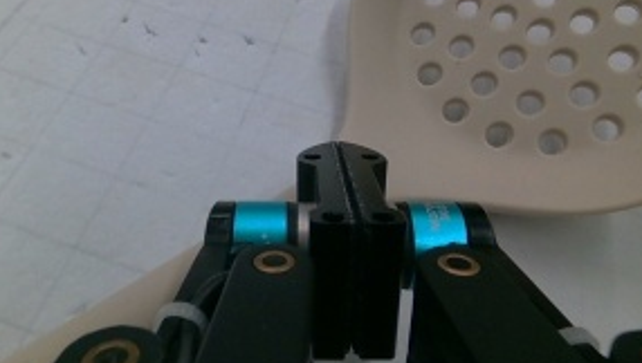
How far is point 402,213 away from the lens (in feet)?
0.27

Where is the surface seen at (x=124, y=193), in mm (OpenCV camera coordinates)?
(-50, 3, 121)

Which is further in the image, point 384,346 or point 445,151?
point 445,151

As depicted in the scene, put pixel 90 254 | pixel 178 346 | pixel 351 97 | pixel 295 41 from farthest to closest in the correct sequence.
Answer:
pixel 295 41
pixel 351 97
pixel 90 254
pixel 178 346

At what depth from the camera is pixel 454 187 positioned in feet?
0.38

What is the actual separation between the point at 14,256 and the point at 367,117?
9.2cm

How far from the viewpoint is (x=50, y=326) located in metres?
0.10

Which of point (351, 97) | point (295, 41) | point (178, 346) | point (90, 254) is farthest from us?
point (295, 41)

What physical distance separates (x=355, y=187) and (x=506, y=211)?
0.138 feet

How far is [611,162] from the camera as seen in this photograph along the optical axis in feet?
0.33

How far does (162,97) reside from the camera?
0.14m

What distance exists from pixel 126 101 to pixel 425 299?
10.2 cm

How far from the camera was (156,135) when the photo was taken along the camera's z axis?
0.13 metres

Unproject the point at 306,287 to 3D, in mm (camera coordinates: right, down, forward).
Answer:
(-2, 14, 66)

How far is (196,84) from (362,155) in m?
0.07

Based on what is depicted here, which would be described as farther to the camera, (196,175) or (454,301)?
(196,175)

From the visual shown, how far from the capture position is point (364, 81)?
136 millimetres

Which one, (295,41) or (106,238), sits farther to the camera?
(295,41)

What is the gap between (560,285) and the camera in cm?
13.0

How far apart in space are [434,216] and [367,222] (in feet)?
0.05

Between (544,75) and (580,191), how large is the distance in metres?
0.03

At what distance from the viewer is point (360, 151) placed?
3.89 inches

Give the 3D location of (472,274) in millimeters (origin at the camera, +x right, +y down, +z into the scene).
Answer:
(21, 13, 70)
